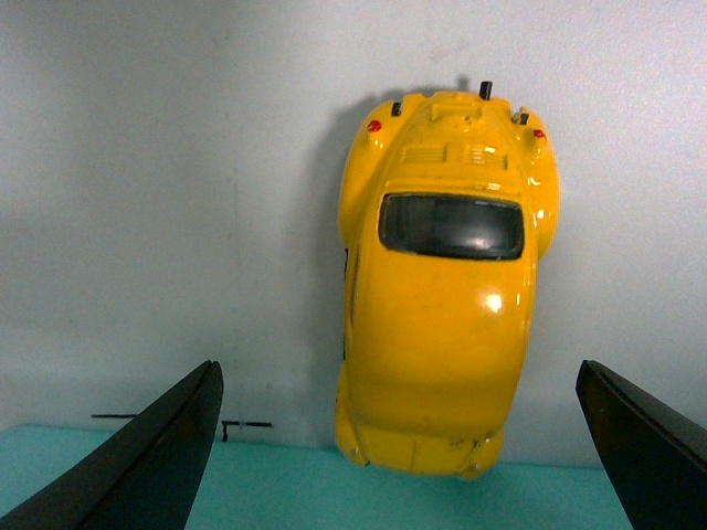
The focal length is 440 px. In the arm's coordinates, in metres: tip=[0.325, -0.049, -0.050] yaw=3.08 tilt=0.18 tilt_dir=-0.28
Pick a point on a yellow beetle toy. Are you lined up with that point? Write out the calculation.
Yellow beetle toy: at (442, 320)
Where the gripper would land: (391, 364)
Gap right in the picture ≈ 0.009 m
Gap up in the picture ≈ 0.022 m
Picture right, in the arm's axes = (cos(yaw), sin(yaw)) = (cos(3.08), sin(3.08)) = (-0.998, 0.062)
Picture up, in the arm's axes = (-sin(yaw), cos(yaw)) = (-0.062, -0.998)
Move = gap right × picture right + gap up × picture up = 0.009 × (-0.998, 0.062) + 0.022 × (-0.062, -0.998) = (-0.010, -0.021) m
Target = tip + move = (0.325, -0.049) + (-0.010, -0.021) = (0.315, -0.070) m
Distance to move = √((-0.010)² + (-0.021)²) = 0.023 m
Lined up (within 0.02 m)? 0.023 ≥ 0.02, so no
